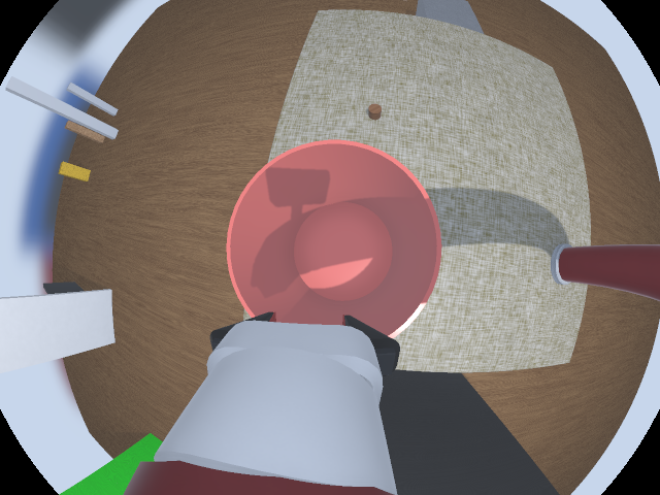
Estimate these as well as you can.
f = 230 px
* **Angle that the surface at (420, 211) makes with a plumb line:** 3 deg
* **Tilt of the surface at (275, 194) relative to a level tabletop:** 86 deg
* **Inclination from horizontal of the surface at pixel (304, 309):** 84 deg
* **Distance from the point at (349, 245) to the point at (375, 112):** 0.254 m
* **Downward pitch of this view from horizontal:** 82 deg
